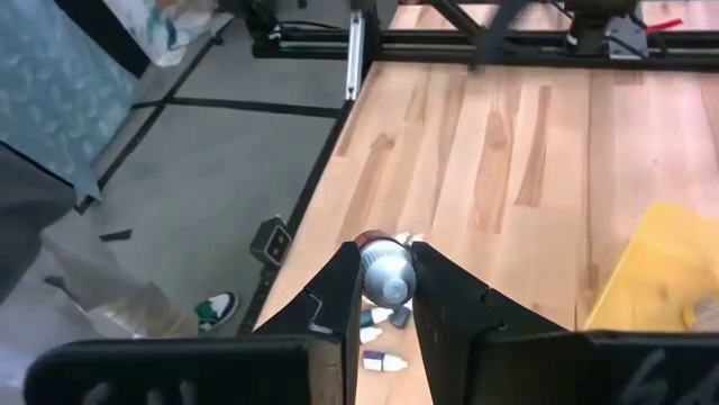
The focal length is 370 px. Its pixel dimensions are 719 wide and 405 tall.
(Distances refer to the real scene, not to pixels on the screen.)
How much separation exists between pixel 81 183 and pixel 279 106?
3.569ft

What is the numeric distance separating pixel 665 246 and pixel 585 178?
0.390 ft

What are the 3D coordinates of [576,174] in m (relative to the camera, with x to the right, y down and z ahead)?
(0.297, -0.033, 0.488)

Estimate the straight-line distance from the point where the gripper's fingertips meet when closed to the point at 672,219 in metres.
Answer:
0.424

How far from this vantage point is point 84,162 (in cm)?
194.0

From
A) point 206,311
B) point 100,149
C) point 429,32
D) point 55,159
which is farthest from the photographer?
point 100,149

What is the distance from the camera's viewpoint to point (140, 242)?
1.678 meters

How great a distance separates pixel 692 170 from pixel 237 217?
1.524 metres

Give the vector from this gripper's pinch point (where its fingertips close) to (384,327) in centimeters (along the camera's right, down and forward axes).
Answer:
(2.2, 13.3, 32.1)

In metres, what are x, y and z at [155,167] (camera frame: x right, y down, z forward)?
(-1.078, -0.171, 1.940)

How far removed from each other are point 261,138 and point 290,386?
1.944m

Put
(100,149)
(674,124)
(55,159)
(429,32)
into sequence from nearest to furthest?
(674,124) < (429,32) < (55,159) < (100,149)

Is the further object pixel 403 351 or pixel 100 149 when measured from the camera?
pixel 100 149

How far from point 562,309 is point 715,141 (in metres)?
0.320

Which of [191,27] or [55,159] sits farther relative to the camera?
[191,27]

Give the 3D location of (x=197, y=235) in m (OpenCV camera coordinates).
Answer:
(-0.715, 0.163, 1.626)

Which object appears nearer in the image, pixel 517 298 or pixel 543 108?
pixel 517 298

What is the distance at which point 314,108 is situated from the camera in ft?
6.347

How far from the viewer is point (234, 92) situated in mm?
2163

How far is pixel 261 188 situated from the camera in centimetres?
170.2

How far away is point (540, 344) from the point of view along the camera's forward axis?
46mm

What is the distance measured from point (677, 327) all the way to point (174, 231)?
1.750m

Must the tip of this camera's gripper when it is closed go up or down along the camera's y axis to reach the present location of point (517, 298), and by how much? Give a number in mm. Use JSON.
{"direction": "down", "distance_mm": 96}

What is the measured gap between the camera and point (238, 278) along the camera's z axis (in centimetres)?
146.1

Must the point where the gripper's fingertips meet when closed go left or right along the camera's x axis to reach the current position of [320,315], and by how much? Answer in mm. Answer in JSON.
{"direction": "left", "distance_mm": 17}

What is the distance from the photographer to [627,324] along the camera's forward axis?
15.03 inches

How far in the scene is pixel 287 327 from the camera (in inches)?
2.39
